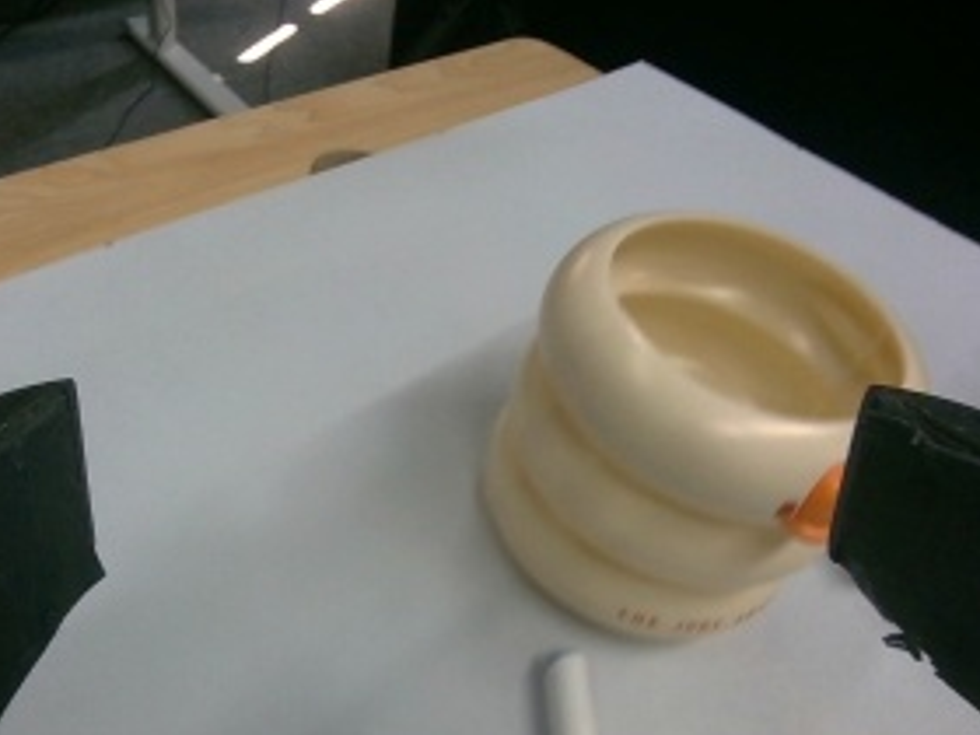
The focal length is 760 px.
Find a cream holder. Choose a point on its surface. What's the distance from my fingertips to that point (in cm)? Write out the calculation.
Where the fingertips would meet: pixel (457, 426), depth ≈ 11.2 cm
Cream holder: pixel (715, 344), depth ≈ 24.8 cm
Ahead = object depth − fingertip depth = 24.8 − 11.2 = 13.6 cm
Right of the fingertips ≈ 9.8 cm
Down from the fingertips ≈ -1.9 cm
Total distance = √(ahead² + right² + down²) = √(13.6² + 9.8² + (-1.9)²) = 16.9 cm
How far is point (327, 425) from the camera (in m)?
0.277
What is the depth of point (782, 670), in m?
0.237
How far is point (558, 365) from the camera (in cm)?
19.9
